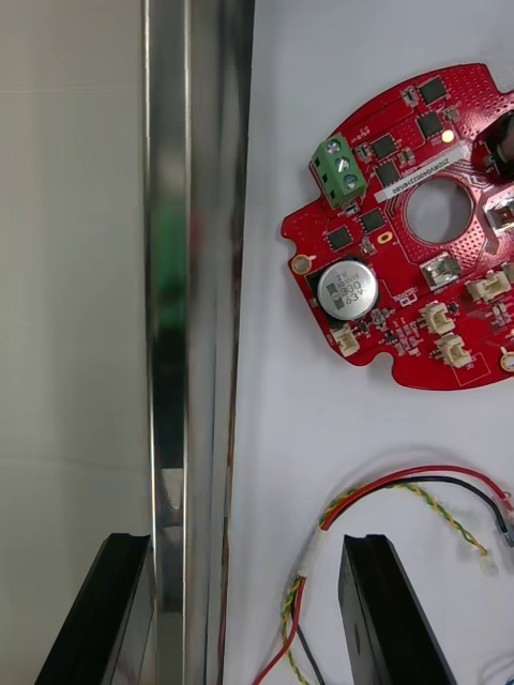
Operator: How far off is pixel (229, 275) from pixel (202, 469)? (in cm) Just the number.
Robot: 6.1
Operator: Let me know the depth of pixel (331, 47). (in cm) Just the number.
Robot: 11.5
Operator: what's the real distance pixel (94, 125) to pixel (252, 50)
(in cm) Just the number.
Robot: 5.1
